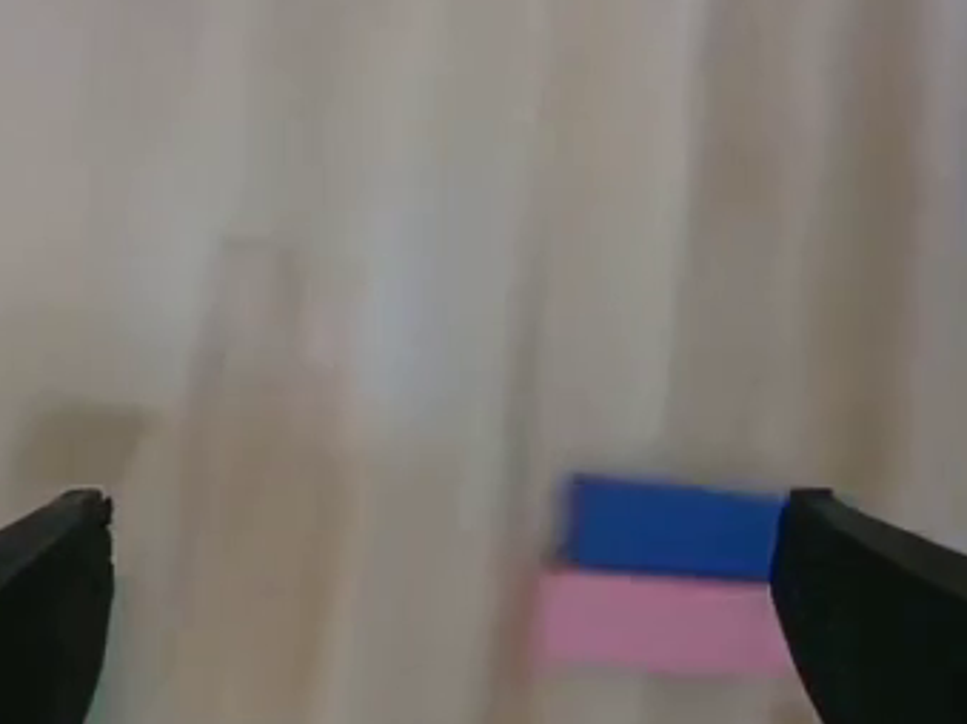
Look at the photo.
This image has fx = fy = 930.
Q1. gripper to the blue block located at (671,525): go left or go right? Reply in plain English.
A1. Going by the photo, right.

Q2. How deep is the blue block located at (671,525) relative to the fingertips, in the gripper's pointing direction? Reply in plain English.
A2. It's 12.7 centimetres.

